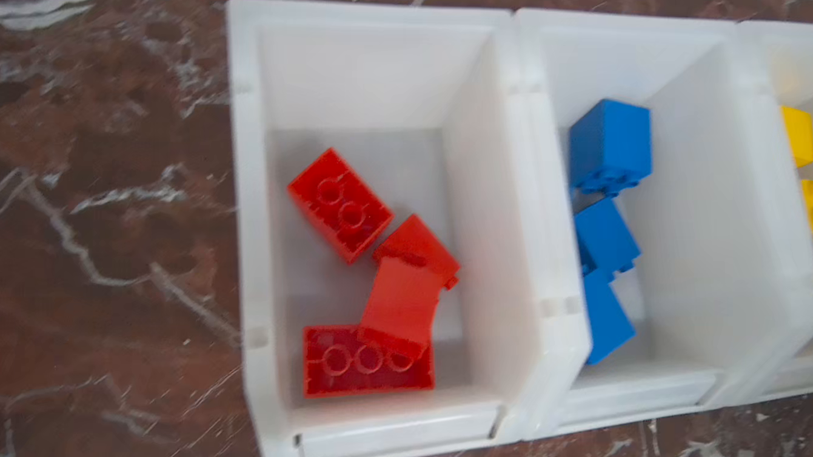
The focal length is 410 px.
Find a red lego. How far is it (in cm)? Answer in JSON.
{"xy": [337, 202], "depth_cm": 20.9}
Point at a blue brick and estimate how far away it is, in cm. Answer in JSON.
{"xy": [612, 131], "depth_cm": 23.3}
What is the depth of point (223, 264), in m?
0.218
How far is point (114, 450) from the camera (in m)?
0.196
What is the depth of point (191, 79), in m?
0.231
